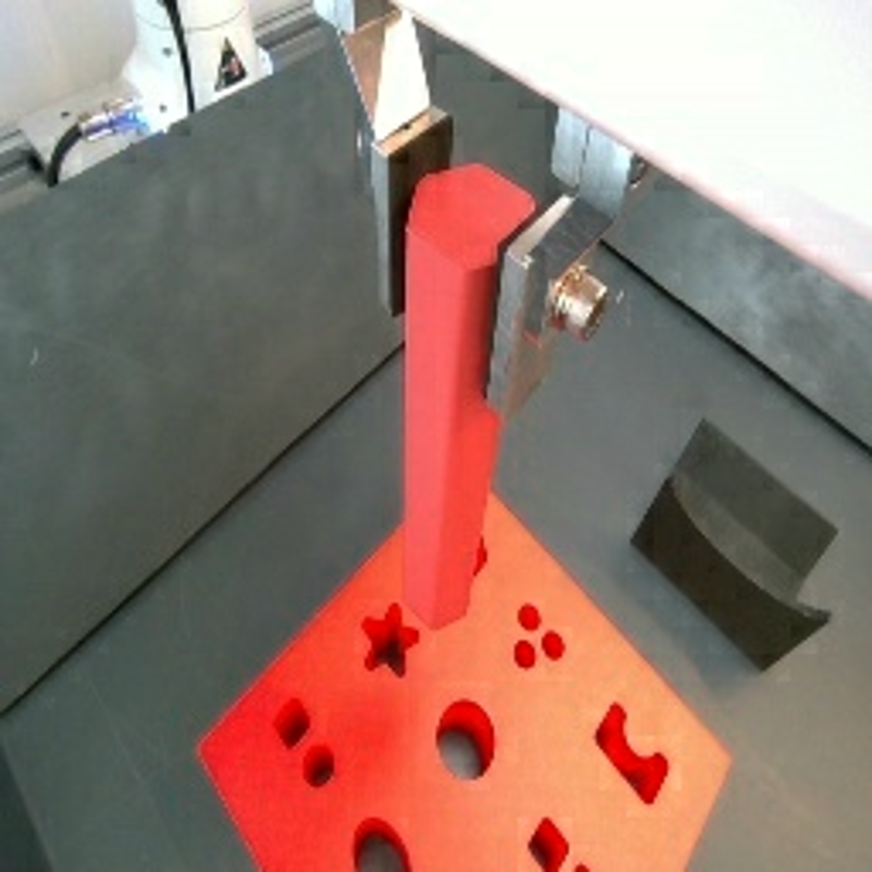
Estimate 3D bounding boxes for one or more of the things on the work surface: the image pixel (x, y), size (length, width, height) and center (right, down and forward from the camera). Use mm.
1. black curved block: [723, 529], [117, 107, 63], [239, 56, 421] mm

